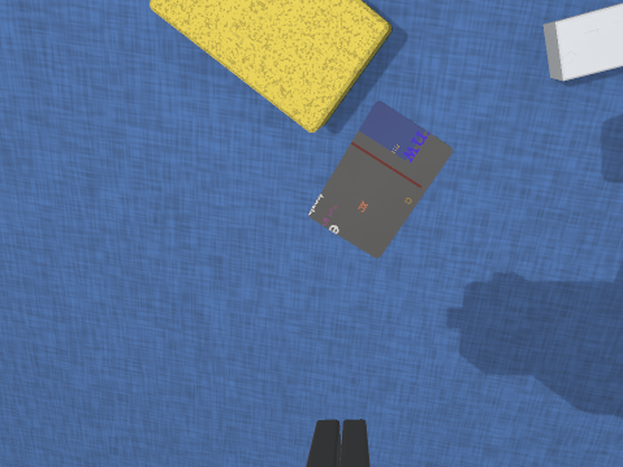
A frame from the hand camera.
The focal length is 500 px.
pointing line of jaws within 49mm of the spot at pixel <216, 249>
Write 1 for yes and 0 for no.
0
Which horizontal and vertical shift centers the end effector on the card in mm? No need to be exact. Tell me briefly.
Approximately 12mm right and 8mm up.
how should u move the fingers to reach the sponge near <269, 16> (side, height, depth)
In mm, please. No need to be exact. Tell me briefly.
44mm left, 100mm up and 181mm forward in the gripper frame.
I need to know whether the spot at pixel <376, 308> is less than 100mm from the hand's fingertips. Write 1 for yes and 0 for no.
0
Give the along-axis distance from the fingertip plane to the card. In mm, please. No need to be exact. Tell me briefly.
About 199mm along the axis.
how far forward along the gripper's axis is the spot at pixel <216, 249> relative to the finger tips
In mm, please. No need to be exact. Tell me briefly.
209mm from the fingertips.
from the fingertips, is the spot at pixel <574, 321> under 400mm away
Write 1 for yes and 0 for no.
1
